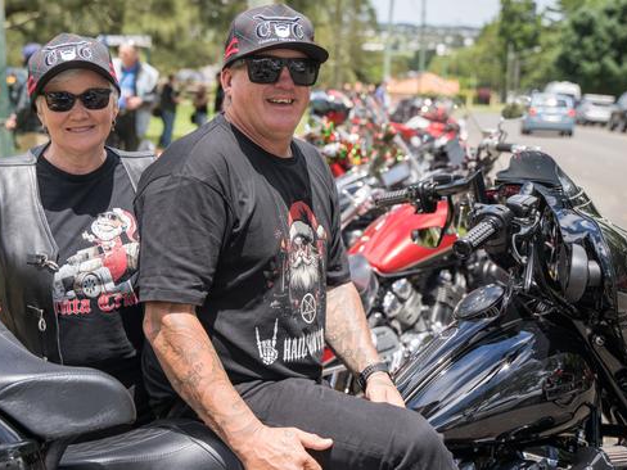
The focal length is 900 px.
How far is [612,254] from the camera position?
2.33 metres

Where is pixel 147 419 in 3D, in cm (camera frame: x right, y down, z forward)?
(-44, 49, 236)

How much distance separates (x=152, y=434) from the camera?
6.59 feet

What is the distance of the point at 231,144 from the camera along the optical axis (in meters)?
2.20

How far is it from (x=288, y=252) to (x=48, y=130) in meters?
0.89

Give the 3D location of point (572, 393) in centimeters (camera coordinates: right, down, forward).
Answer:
(69, 42, 241)

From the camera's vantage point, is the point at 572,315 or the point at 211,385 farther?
the point at 572,315

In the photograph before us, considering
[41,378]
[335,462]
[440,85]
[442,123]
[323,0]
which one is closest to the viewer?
[41,378]

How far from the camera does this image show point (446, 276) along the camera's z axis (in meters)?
4.67

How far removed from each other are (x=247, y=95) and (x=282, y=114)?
0.33ft

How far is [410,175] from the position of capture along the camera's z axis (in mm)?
5552

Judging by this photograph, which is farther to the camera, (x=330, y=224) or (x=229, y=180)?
(x=330, y=224)

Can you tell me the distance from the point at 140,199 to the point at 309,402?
2.04 feet

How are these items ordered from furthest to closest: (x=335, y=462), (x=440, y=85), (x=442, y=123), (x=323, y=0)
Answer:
(x=323, y=0), (x=440, y=85), (x=442, y=123), (x=335, y=462)

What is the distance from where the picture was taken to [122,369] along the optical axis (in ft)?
7.86

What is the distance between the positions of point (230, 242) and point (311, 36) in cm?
58

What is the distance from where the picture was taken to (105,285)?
237cm

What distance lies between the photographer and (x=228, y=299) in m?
2.12

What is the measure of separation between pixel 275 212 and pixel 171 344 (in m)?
0.41

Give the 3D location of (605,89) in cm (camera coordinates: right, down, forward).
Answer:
(2118, -1057, 6531)

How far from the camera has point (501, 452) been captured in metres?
2.42

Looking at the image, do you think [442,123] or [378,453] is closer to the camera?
[378,453]

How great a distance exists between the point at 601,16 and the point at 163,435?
67932 mm
